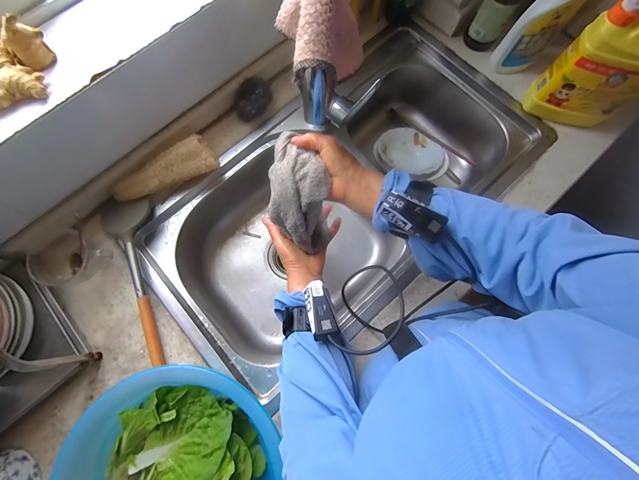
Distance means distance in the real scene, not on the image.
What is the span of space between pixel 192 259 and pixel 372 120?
597 millimetres

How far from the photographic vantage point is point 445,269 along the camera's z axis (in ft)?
1.292

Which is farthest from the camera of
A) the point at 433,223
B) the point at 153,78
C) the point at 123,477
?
the point at 153,78

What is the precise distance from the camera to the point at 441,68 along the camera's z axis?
2.314 feet

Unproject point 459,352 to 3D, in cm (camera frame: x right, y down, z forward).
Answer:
(10.9, 8.8, 26.5)

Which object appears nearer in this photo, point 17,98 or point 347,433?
point 347,433

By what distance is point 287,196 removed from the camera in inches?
15.92

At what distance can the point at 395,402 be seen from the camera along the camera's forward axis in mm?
274

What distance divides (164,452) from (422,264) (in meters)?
0.438

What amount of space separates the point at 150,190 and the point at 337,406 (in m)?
0.472

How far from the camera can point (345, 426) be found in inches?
12.43

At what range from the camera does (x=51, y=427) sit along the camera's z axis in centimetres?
50.1

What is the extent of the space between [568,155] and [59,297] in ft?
3.157

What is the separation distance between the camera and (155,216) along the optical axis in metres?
0.592

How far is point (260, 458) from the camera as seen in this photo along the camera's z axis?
0.463 metres

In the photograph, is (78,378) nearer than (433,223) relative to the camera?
No

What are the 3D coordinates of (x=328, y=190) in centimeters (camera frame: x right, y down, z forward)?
(1.0, -6.2, 39.7)

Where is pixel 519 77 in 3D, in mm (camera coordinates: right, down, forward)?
(417, -343, 684)

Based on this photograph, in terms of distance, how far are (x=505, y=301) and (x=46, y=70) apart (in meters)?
0.652

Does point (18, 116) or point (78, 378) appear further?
point (78, 378)

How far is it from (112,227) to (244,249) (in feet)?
0.936

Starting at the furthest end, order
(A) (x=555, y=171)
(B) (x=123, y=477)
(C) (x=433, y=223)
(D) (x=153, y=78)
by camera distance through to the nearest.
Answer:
(D) (x=153, y=78) > (A) (x=555, y=171) > (B) (x=123, y=477) > (C) (x=433, y=223)

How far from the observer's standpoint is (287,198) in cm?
40.7
